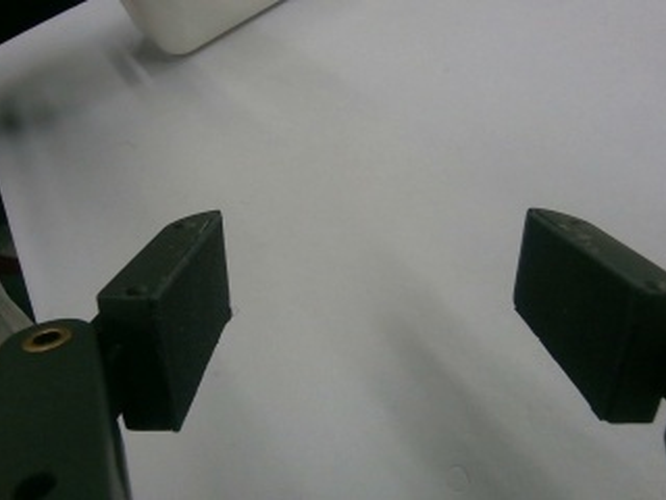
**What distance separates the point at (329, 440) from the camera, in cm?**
The depth is 14.8 centimeters.

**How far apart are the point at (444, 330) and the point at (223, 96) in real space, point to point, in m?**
Close to 0.219 meters.

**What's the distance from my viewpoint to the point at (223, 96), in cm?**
Maybe 29.8 centimeters.

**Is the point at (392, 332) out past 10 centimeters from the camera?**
yes

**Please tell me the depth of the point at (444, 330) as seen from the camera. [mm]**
161 millimeters, roughly.

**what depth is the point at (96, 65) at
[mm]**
Looks like 382 millimeters.

